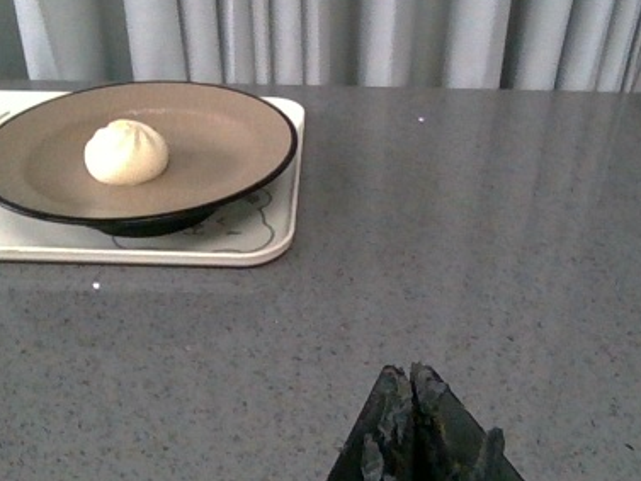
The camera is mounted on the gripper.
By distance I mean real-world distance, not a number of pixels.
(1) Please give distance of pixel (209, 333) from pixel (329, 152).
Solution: That's roughly 252 millimetres.
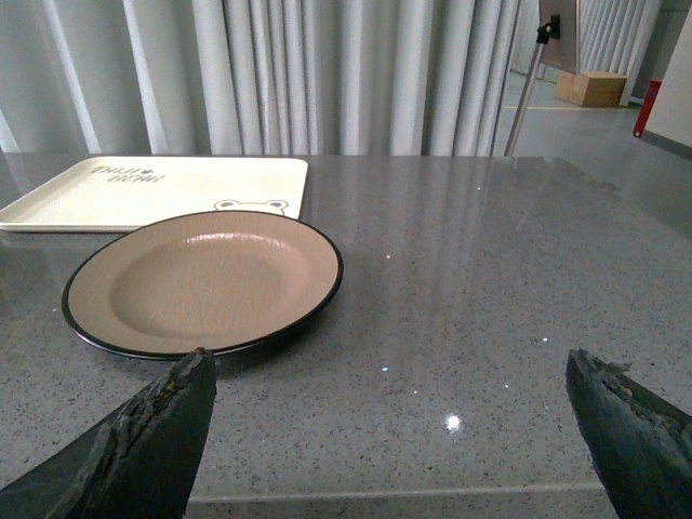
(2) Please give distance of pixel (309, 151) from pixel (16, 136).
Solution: That's roughly 539 millimetres.
